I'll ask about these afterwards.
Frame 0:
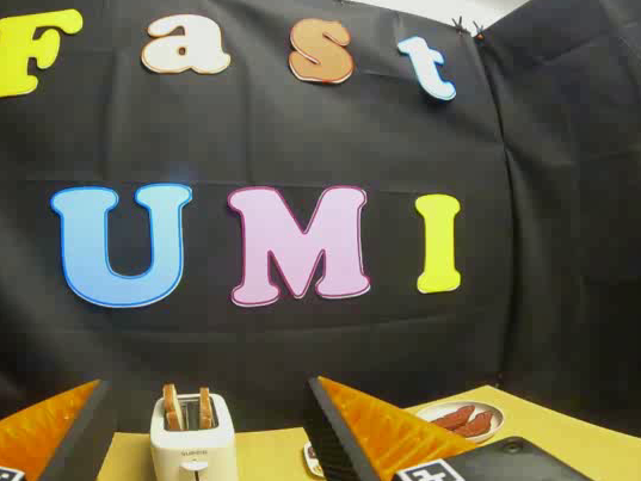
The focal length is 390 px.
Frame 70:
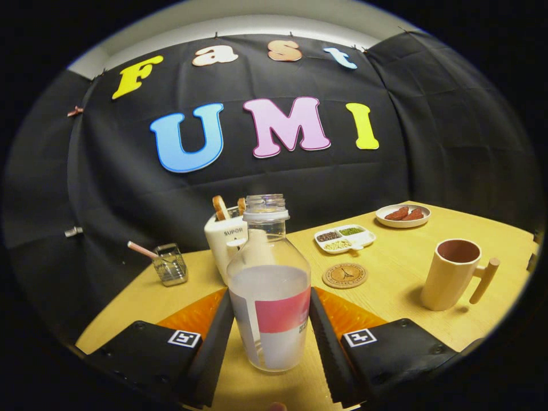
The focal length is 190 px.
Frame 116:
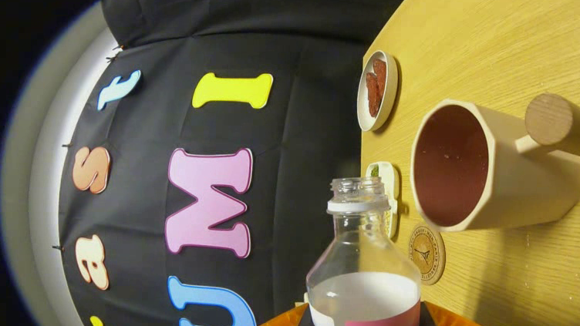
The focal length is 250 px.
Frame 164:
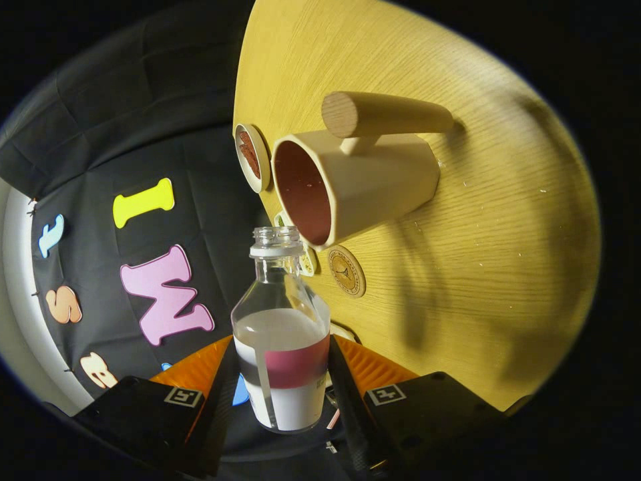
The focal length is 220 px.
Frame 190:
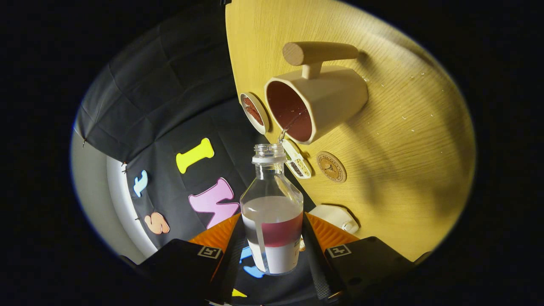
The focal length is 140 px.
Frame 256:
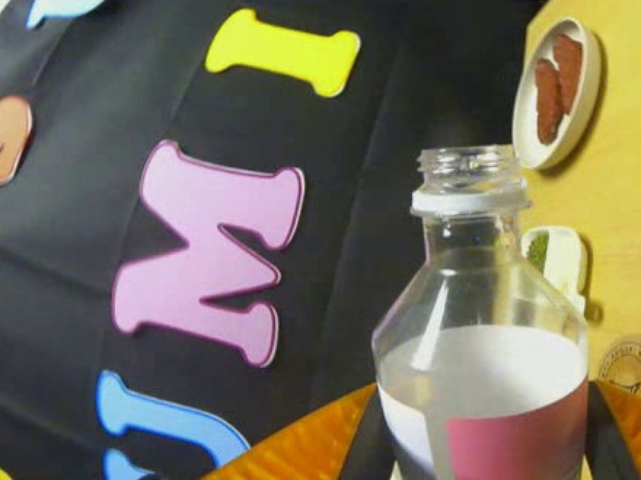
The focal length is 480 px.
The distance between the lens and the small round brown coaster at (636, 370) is 27.1 cm.
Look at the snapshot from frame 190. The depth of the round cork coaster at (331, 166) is 30.9 cm.
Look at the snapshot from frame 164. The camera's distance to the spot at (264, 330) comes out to 10.1 cm.
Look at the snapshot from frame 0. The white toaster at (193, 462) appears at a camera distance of 42.0 cm.
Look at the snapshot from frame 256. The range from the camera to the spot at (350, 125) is 78.0 cm.
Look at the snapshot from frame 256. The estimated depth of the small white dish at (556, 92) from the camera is 50.8 cm.
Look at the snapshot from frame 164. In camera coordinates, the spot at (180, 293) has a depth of 59.2 cm.
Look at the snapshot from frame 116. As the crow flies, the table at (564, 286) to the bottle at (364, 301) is 14.3 cm.
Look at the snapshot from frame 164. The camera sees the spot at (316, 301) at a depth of 12.1 cm.
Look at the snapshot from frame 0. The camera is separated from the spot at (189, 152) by 81.7 cm.
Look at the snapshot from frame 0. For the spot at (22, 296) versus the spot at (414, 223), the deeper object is the spot at (414, 223).
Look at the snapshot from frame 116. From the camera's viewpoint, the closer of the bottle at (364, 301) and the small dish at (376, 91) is the bottle.
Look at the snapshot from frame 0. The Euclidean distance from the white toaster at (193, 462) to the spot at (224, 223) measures 56.3 cm.
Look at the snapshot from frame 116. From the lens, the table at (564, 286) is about 6.6 cm away.
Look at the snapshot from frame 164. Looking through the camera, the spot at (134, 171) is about 62.9 cm away.
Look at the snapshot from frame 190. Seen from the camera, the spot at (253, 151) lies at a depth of 76.7 cm.
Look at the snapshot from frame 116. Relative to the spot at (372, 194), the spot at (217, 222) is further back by 58.7 cm.
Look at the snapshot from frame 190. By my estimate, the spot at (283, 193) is 11.5 cm from the camera.
